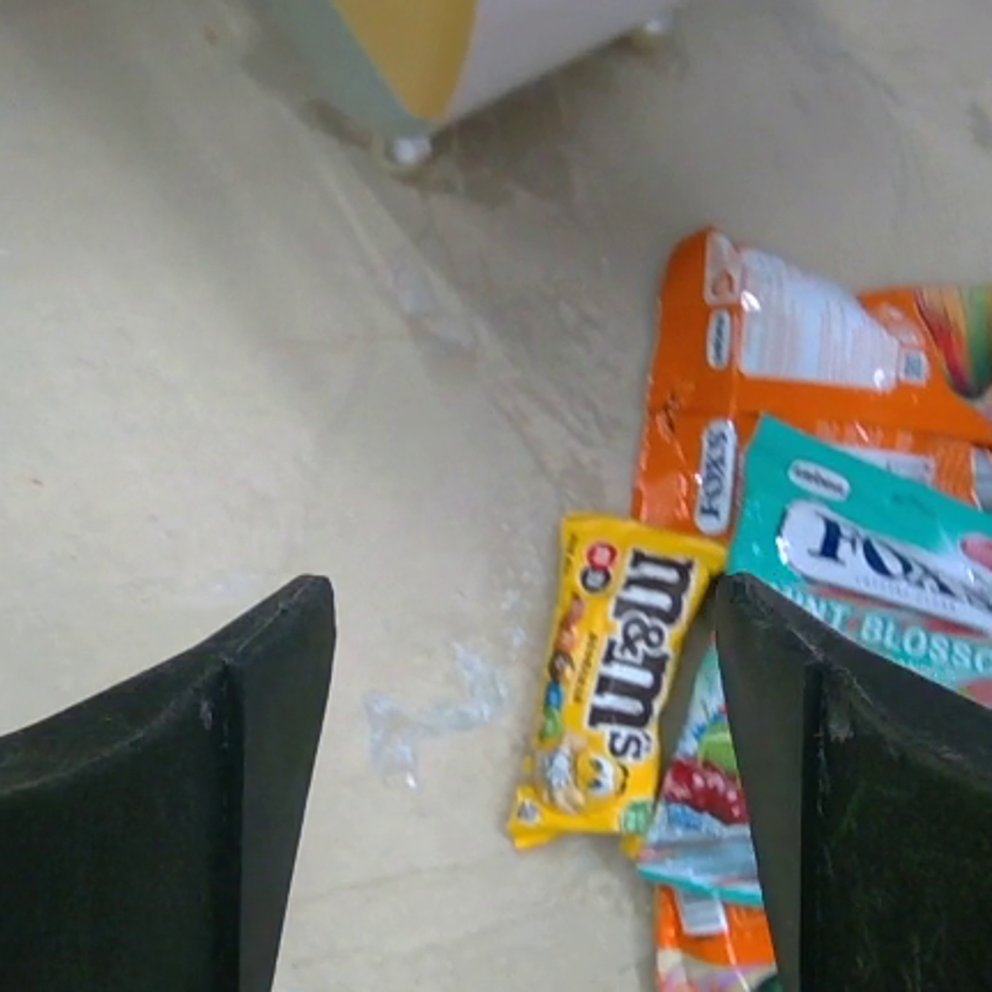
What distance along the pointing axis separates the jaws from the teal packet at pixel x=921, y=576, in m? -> 0.104
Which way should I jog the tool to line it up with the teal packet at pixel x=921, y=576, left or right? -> right
